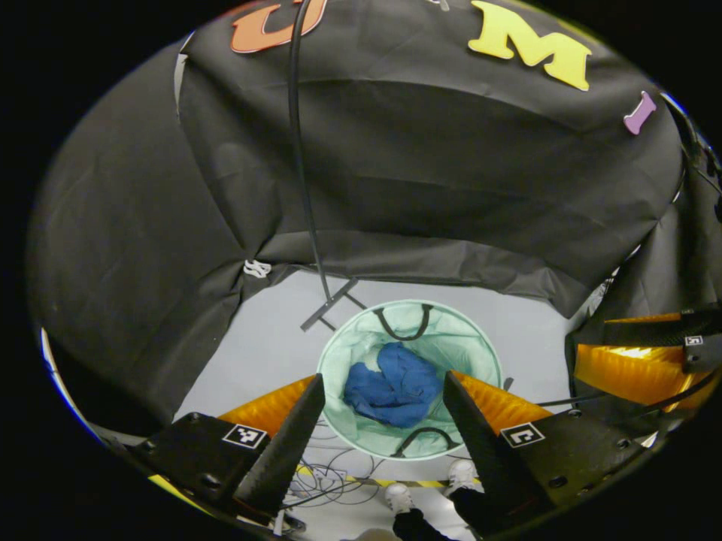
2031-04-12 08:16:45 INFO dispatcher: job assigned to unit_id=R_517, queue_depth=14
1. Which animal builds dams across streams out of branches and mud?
The beaver
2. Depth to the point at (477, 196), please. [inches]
Approx. 23.2 in.
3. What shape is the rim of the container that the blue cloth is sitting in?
The rim is round, close to a circle.
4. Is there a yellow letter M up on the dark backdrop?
Yes, there is.
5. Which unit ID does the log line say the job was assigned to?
The job was assigned to unit R_517.
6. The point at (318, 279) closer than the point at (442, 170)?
Nope.
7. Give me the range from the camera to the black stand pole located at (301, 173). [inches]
Approx. 17.5 in.
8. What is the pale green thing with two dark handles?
A fabric basket or hamper
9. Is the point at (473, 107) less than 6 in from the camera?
Nope.
